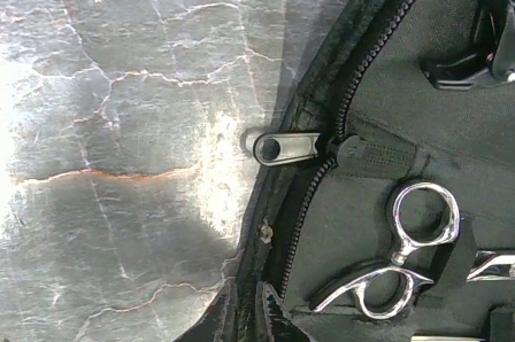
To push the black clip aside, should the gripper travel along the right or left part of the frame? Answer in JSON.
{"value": "right"}

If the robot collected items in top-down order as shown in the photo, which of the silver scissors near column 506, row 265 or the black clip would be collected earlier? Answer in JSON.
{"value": "the black clip"}

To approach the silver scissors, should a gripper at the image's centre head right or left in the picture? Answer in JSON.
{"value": "right"}

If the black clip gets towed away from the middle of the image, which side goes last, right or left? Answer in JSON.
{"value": "left"}

